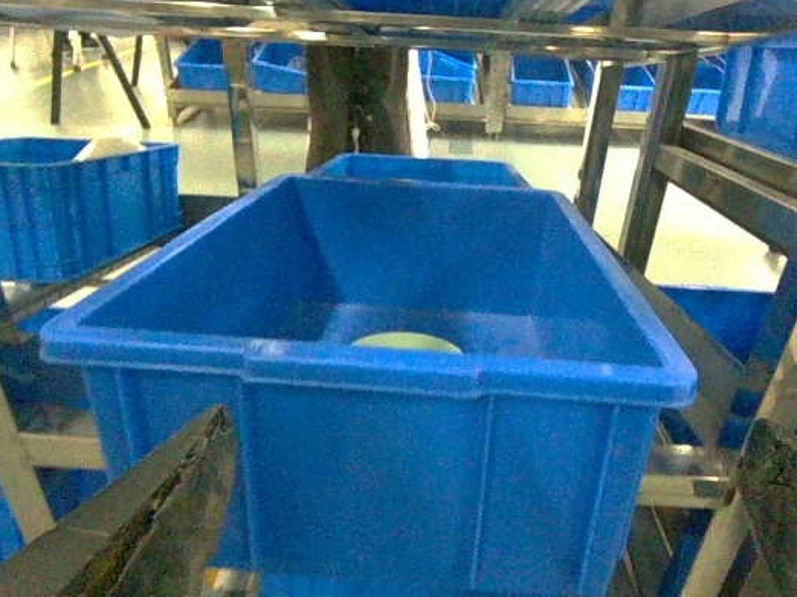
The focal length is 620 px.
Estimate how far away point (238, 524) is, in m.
0.37
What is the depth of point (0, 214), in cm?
80.0
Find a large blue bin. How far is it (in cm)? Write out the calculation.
Position in the image: (478, 469)
Opposite edges: (53, 361), (689, 402)
Span in pixels = √((689 - 53)² + (402 - 361)²) = 637 px
Physical span ≈ 33.3 cm
Distance = focal length · physical span / span in pixels = 620 · 33.3 / 637 = 32.4 cm
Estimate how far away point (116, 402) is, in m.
0.33
